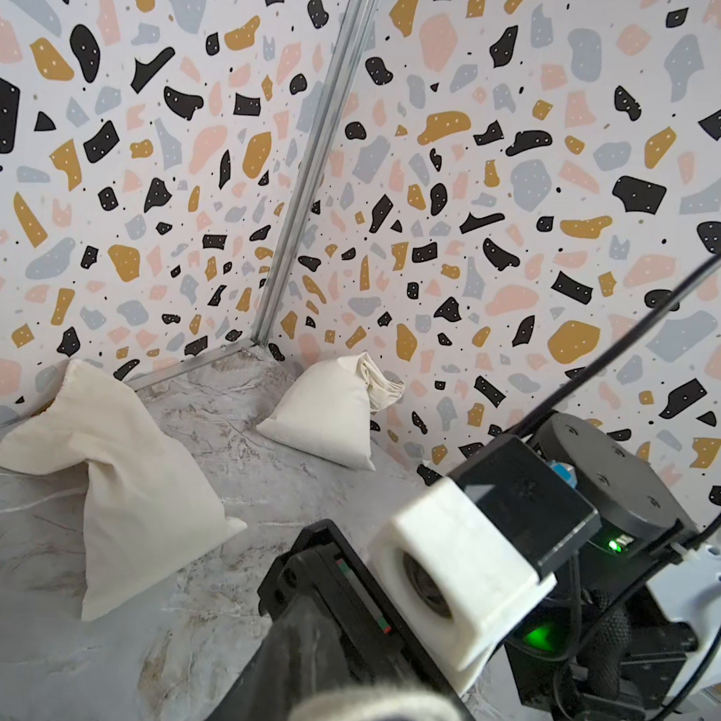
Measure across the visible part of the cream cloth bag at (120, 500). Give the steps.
Real span ≈ 25.7 cm
Edge pixels: (57, 395), (166, 576)
Span in pixels = sqrt((166 - 57)^2 + (576 - 395)^2) = 211 px
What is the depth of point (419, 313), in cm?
75.4
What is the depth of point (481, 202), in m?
0.654
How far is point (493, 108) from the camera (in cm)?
60.9
